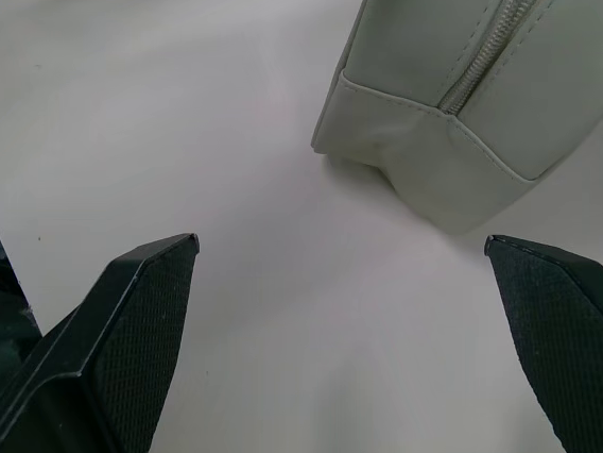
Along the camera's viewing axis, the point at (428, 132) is 174 millimetres out.
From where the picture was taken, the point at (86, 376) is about 56 millimetres away.
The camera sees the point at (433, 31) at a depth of 142 millimetres.
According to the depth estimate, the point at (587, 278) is 71 millimetres from the camera.
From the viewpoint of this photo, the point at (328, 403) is 157 millimetres away.
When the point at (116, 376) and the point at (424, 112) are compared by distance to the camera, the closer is the point at (116, 376).
